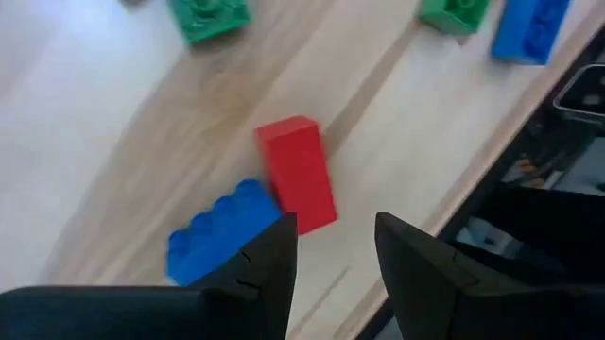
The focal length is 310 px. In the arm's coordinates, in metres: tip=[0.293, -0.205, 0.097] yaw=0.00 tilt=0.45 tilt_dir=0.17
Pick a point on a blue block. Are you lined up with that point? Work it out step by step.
Blue block: pixel (220, 231)
Spot straight below the gripper: (276, 182)
Error right in the image ≈ -0.030 m
Error up in the image ≈ -0.023 m
Image right, in the arm's axes = (cos(yaw), sin(yaw)) = (cos(0.00), sin(0.00)) = (1.000, 0.000)
Image up, in the arm's axes = (-sin(yaw), cos(yaw)) = (0.000, 1.000)
Move = error right × image right + error up × image up = -0.030 × (1.000, 0.000) + (-0.023) × (0.000, 1.000) = (-0.030, -0.023) m
New position = tip + move = (0.293, -0.205) + (-0.030, -0.023) = (0.263, -0.228) m
Distance to move = √((-0.030)² + (-0.023)²) = 0.038 m
Lined up (within 0.02 m)? 0.038 ≥ 0.02, so no
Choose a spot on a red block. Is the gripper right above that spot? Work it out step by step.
Red block: pixel (298, 172)
Spot straight below the gripper: (276, 182)
Error right in the image ≈ 0.012 m
Error up in the image ≈ 0.004 m
Image right, in the arm's axes = (cos(yaw), sin(yaw)) = (cos(0.00), sin(0.00)) = (1.000, 0.000)
Image up, in the arm's axes = (-sin(yaw), cos(yaw)) = (0.000, 1.000)
Move = error right × image right + error up × image up = 0.012 × (1.000, 0.000) + 0.004 × (0.000, 1.000) = (0.012, 0.004) m
New position = tip + move = (0.293, -0.205) + (0.012, 0.004) = (0.305, -0.201) m
Distance to move = √(0.012² + 0.004²) = 0.013 m
Lined up (within 0.02 m)? 0.013 < 0.02, so yes
